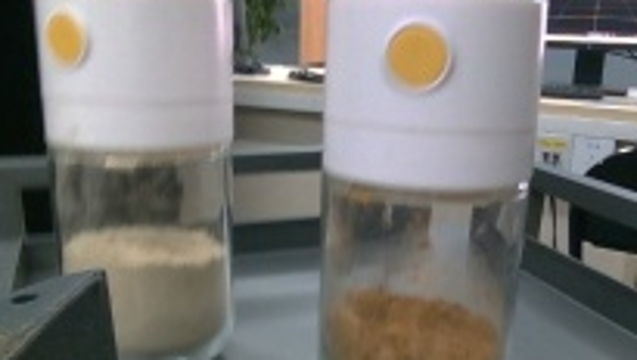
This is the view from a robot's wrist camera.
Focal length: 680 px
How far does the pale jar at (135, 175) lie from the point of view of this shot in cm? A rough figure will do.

About 22 centimetres from the camera.

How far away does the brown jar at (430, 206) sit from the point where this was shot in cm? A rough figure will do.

18 centimetres from the camera.

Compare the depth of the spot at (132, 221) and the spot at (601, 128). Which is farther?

The spot at (601, 128) is further away.

